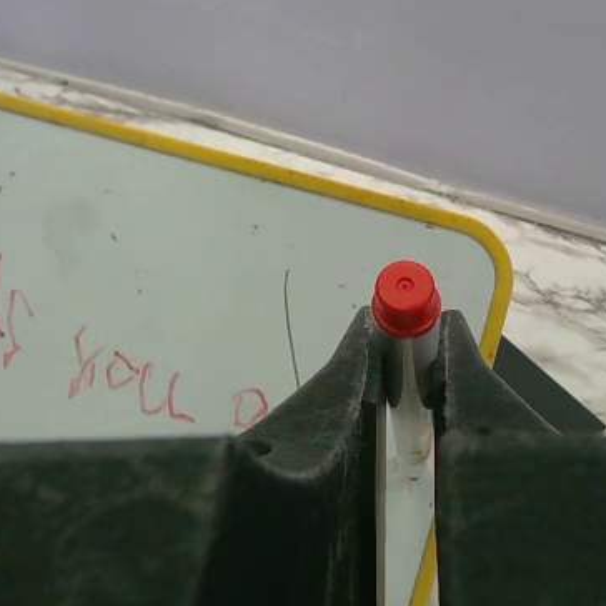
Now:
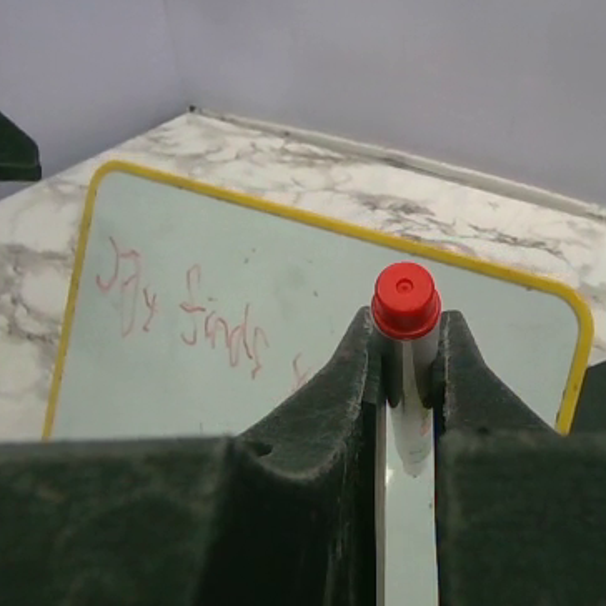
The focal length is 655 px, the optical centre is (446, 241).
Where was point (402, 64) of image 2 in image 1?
[218, 7]
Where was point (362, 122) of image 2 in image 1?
[164, 74]
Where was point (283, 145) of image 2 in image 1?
[60, 94]
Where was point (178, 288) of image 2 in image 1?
out of view
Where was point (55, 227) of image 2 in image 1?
out of view
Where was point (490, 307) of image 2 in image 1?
[377, 251]
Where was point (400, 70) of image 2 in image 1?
[215, 15]
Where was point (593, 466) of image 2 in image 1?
on the gripper
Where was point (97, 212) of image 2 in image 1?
out of view
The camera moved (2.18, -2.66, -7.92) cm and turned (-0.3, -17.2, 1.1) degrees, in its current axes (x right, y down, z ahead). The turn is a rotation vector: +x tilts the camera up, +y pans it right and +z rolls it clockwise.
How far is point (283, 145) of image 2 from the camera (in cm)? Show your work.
In image 1: (60, 94)
Lens distortion: small
Corrected for the turn = (60, 94) rotated by (0.3, 17.2, -1.1) degrees = (288, 112)
Disparity in y = 112 - 145 = -33 px
Pixels from centre = 112 - 241 = -129 px
Depth = (focal length * move down - pixels from centre * move ahead) / disparity = (655 * (-2.66) - (-129) * (-7.92)) / (-33) = (-1742.3 - 1021.68) / (-33) = -2763.98 / (-33) = 83.8 cm
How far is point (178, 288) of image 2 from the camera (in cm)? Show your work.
In image 1: out of view, so can't triangulate
Depth ≈ 35.2 cm
